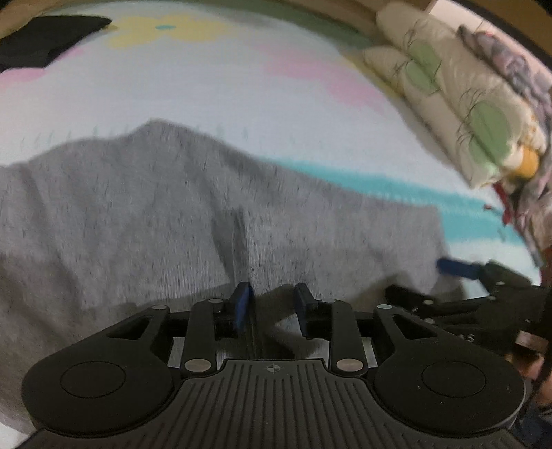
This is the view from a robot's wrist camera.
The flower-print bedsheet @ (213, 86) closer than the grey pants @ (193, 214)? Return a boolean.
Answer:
False
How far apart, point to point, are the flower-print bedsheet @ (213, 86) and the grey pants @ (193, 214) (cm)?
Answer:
~20.6 centimetres
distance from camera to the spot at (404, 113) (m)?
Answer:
~0.506 metres
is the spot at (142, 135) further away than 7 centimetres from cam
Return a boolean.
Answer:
True
